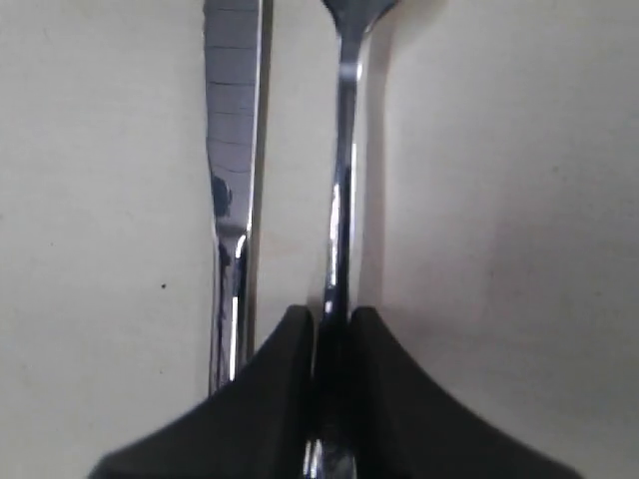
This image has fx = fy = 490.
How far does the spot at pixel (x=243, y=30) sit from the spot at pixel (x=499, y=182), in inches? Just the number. 2.8
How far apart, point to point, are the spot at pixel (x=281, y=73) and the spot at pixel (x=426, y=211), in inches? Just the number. 2.0
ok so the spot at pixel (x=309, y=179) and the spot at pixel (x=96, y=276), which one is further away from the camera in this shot spot at pixel (x=96, y=276)
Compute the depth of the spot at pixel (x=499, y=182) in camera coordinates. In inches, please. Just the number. 4.4
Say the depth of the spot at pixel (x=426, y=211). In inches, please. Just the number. 4.6
